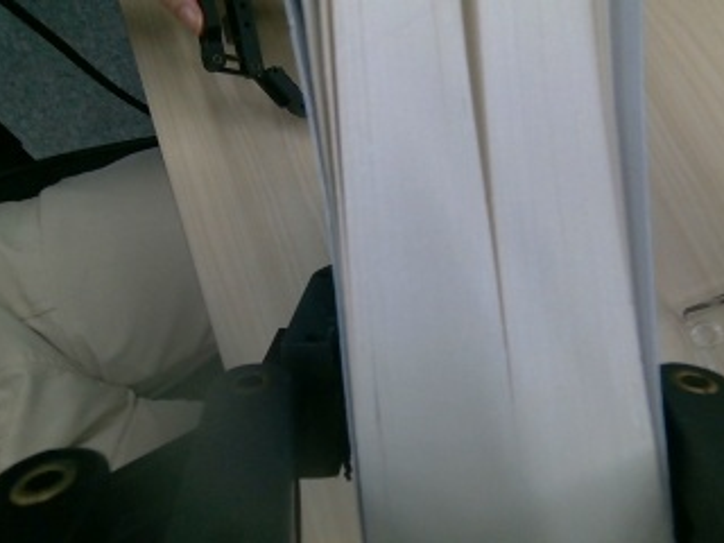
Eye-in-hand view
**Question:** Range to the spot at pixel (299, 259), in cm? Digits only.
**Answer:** 31.7

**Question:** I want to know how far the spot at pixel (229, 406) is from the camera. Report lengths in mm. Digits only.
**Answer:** 71

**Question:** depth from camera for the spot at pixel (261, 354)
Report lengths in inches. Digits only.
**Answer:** 11.9

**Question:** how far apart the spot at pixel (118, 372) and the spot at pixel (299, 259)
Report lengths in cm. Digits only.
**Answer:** 20.2

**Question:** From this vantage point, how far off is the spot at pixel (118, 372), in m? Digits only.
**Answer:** 0.409

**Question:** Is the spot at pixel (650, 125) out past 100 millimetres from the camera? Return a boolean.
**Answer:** True

